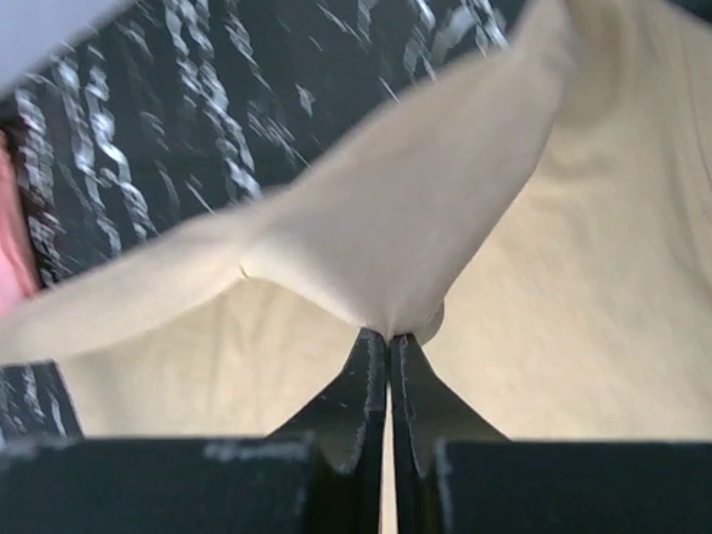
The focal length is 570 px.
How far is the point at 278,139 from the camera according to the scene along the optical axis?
1.328 ft

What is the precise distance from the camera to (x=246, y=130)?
0.42 m

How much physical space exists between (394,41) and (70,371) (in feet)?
1.58

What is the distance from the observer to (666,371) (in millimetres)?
289

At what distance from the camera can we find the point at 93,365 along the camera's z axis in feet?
1.89

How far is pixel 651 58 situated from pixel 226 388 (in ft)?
1.28

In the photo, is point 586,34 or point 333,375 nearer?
point 586,34

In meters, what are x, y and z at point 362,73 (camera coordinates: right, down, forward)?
(0.004, -0.122, 0.358)

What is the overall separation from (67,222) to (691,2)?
54.7 centimetres

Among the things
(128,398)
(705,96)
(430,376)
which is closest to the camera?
(430,376)

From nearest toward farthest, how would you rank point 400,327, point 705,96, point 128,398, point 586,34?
point 400,327 → point 705,96 → point 586,34 → point 128,398

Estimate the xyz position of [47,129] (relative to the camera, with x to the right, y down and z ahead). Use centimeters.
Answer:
(-29.4, -13.1, 55.8)

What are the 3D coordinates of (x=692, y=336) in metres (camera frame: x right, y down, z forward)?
(0.174, 0.036, 0.279)

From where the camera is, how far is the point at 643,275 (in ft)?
0.94

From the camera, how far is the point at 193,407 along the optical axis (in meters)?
0.51

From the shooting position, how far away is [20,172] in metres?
0.60

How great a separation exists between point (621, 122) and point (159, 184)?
0.36 meters

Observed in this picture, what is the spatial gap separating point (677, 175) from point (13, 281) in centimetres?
60.8

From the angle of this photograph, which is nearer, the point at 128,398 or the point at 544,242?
the point at 544,242

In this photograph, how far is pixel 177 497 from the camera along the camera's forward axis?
33 millimetres

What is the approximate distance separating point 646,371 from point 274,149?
28.0 cm

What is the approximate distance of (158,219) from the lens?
0.49 m
